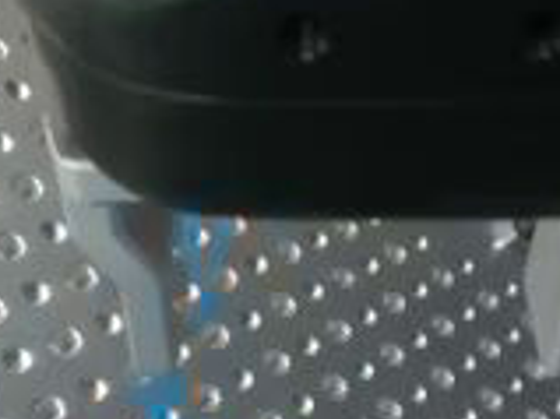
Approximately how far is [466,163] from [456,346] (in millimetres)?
255

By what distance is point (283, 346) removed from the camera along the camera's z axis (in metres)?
0.300

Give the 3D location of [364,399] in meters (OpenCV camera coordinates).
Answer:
(0.025, 0.055, 0.307)

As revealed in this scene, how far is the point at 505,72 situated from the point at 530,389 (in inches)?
11.07

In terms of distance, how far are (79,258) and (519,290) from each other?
16.8cm

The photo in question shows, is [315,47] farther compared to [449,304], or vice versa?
[449,304]

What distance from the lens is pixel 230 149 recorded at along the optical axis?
93 millimetres

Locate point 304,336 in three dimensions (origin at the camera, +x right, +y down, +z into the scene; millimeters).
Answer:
(7, 37, 307)

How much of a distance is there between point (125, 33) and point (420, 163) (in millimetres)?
28

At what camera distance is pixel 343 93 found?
0.088 m

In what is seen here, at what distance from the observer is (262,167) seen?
95 mm

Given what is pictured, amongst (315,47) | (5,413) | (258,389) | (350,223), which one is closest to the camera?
(315,47)

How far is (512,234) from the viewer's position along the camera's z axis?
389mm

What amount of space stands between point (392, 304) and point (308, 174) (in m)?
0.244

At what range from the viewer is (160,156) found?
95 millimetres

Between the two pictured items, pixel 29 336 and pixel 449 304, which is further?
pixel 449 304

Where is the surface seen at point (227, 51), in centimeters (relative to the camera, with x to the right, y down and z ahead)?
(-0.4, -1.2, 8.5)

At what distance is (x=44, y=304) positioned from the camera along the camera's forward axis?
26.4 centimetres

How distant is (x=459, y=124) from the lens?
0.090 meters

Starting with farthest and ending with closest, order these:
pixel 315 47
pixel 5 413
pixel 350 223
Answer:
pixel 350 223 > pixel 5 413 > pixel 315 47

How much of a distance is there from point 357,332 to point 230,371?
0.166 feet

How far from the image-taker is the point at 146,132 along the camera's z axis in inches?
3.66

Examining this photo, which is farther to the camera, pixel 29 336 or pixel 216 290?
pixel 216 290
